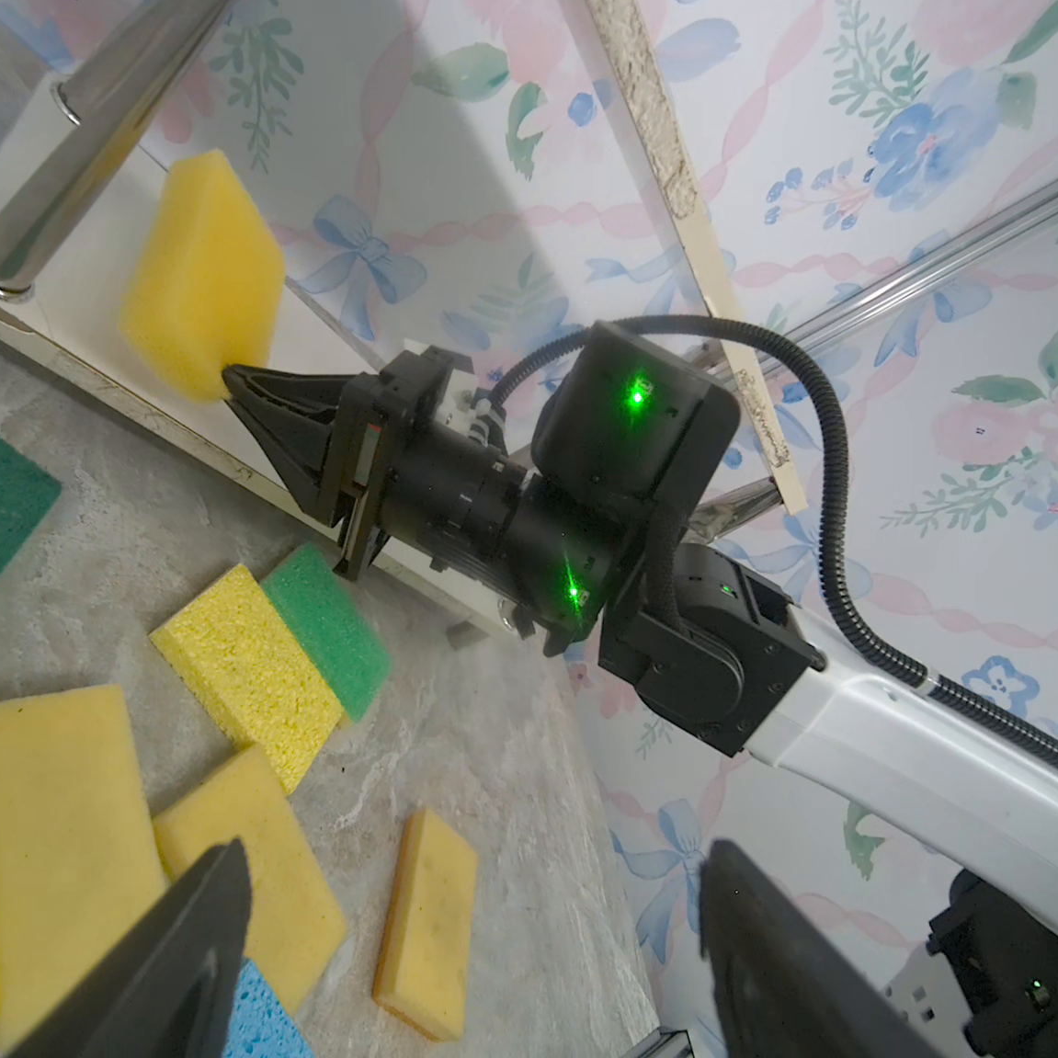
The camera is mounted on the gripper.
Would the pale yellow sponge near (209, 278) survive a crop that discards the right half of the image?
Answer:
yes
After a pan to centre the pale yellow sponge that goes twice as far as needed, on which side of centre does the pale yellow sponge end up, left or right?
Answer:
right
